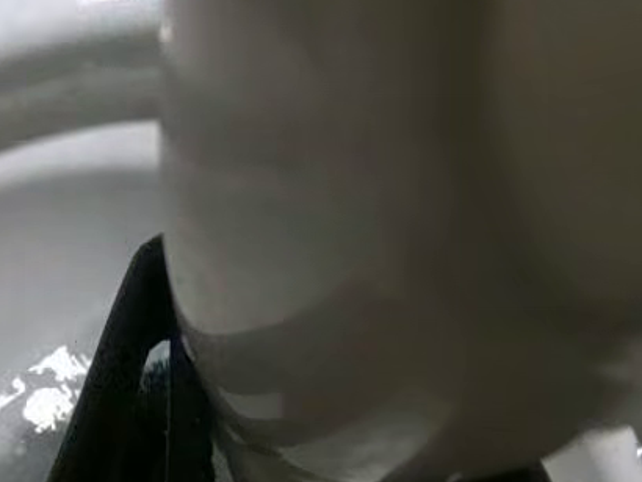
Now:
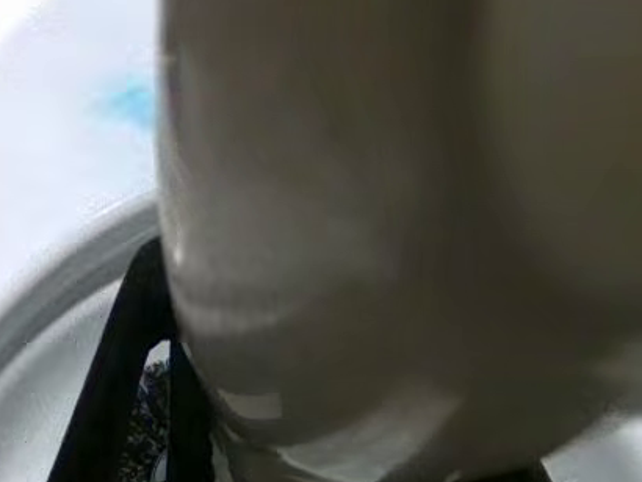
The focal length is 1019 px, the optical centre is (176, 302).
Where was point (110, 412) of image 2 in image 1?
on the gripper
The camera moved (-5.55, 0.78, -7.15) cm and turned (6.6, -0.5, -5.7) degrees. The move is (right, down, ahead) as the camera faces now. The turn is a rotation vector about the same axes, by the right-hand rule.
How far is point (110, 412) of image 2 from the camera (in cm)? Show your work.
In image 1: it moves with the camera, so can't triangulate
Depth by eye ≈ 9.7 cm
